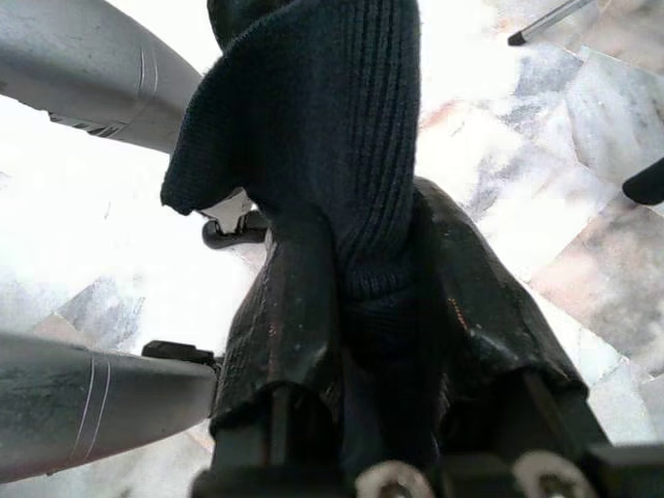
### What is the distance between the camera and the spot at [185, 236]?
86.0 centimeters.

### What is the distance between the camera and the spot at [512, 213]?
86.3 centimeters.

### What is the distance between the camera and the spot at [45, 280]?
86.4 centimeters.

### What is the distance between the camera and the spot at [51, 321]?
84.0 centimeters.

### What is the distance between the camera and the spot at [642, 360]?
79.5 centimeters.

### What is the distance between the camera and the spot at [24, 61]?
22.2 centimeters.

